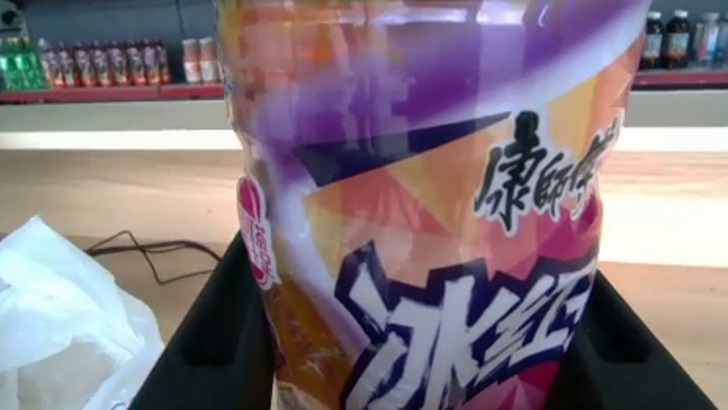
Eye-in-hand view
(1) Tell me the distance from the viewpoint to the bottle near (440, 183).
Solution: Its depth is about 6.4 centimeters.
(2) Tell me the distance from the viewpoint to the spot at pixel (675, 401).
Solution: Its depth is about 7.0 centimeters.
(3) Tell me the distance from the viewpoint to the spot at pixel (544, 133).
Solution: Its depth is about 6.4 centimeters.
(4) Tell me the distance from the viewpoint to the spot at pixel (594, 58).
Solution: Its depth is about 6.2 centimeters.
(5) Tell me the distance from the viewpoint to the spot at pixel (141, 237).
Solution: Its depth is about 66.1 centimeters.
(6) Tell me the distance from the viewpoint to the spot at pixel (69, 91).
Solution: Its depth is about 198.1 centimeters.
